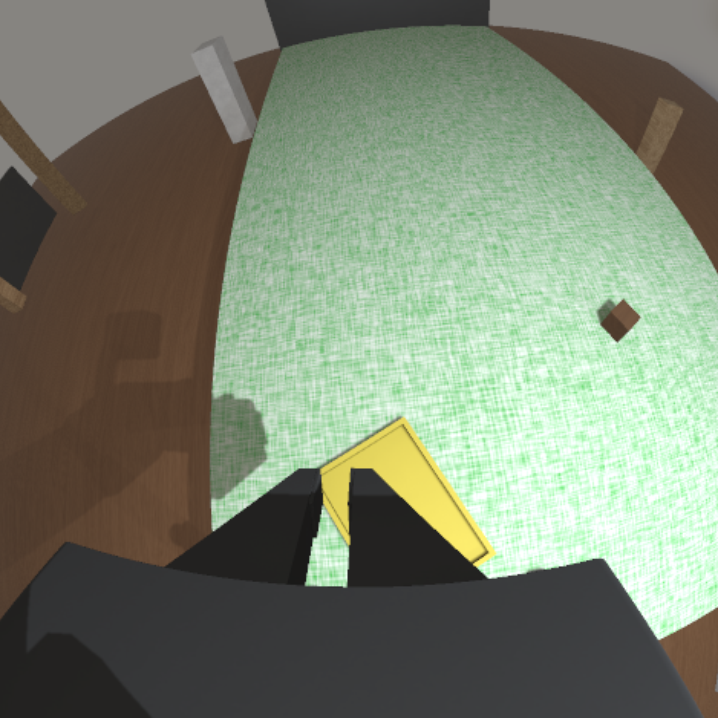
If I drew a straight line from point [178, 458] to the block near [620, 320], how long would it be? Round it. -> 1.28 m
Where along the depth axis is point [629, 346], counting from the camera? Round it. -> 0.35 m
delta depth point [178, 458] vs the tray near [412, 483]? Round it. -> 0.77 m
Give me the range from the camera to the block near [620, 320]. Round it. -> 0.34 m
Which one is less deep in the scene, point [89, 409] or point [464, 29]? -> point [464, 29]
